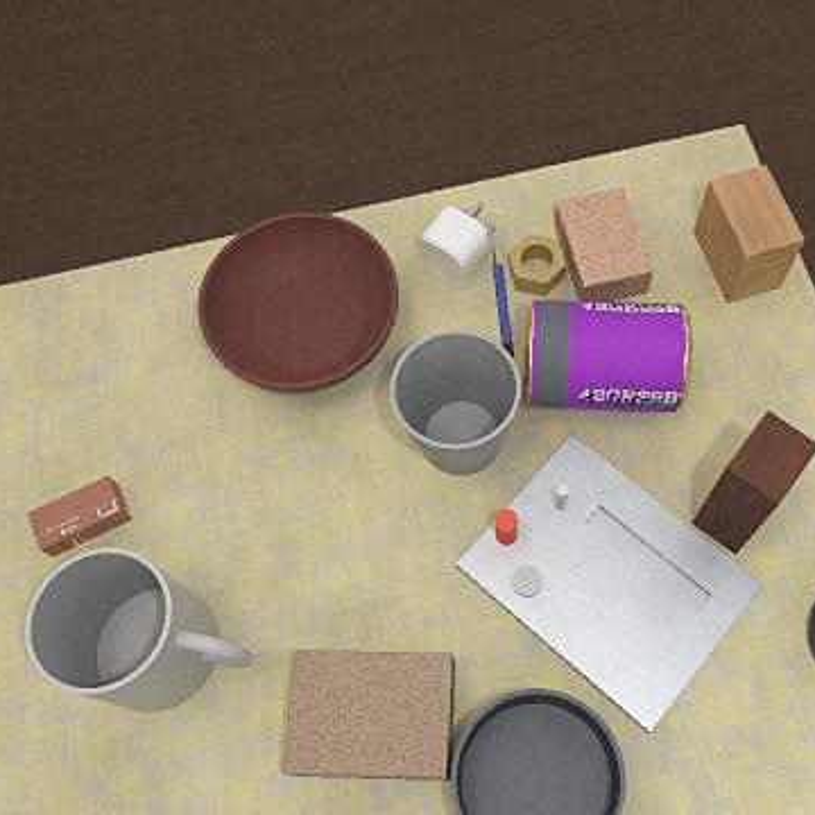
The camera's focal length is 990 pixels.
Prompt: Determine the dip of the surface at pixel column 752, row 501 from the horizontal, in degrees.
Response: 89°

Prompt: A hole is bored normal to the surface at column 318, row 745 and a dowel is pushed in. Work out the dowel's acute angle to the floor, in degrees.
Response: 90°

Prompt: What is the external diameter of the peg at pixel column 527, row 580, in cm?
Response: 2 centimeters

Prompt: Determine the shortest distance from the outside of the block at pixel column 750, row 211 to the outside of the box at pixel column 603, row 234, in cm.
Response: 5 centimeters

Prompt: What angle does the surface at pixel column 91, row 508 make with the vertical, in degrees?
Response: 89°

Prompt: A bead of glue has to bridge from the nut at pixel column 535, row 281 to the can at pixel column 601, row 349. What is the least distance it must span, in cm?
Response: 3 centimeters

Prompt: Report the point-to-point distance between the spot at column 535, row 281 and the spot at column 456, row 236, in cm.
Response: 7 centimeters

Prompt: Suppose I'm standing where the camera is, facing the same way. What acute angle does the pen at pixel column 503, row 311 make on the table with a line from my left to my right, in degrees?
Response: 86°

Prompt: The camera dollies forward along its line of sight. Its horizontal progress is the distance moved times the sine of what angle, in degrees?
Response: 23°

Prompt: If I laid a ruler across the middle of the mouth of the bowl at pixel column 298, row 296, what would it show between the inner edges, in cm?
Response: 13 centimeters

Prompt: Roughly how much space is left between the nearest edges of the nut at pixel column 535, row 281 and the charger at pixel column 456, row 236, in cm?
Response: 2 centimeters

